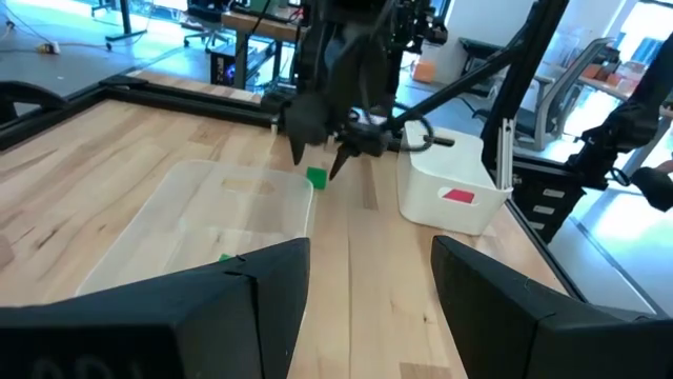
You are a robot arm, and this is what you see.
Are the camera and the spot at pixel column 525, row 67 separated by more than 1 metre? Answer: Nope.
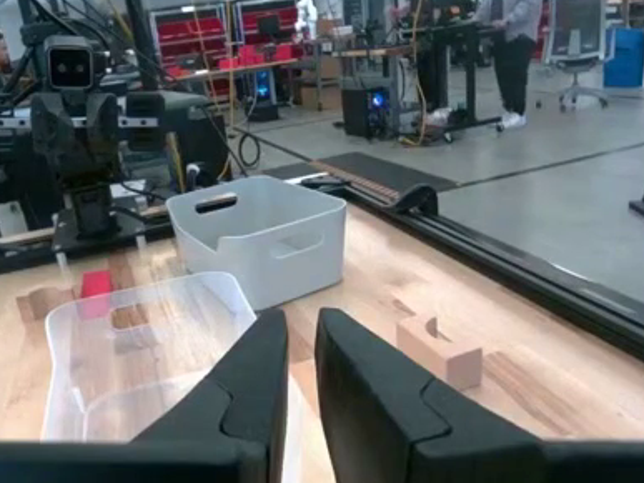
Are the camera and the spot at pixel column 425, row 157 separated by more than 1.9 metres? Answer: Yep.
